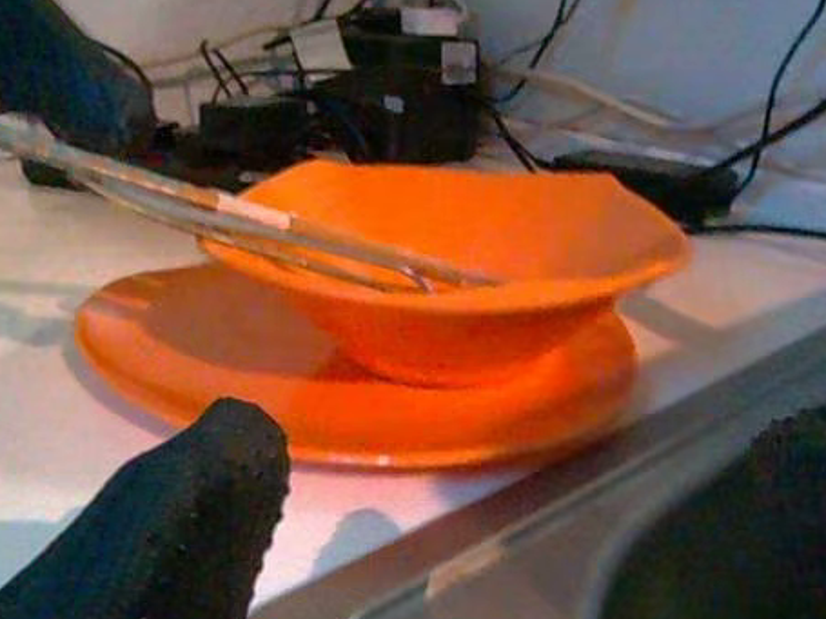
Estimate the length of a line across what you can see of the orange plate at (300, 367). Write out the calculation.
Physical size: about 21.1 cm
Edges: (77, 339), (619, 408)
Size in pixels = sqrt((619 - 77)^2 + (408 - 339)^2) = 546 px
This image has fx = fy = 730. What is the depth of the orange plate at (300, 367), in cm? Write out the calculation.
Distance from the camera = focal length * physical size / size in pixels = 730 * 21.1 / 546 = 28.2 cm
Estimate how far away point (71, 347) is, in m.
0.324
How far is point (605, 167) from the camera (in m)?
0.552
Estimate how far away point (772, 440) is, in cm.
9.9
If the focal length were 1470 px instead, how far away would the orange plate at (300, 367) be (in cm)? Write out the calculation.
Distance from the camera = focal length * physical size / size in pixels = 1470 * 21.1 / 546 = 56.8 cm
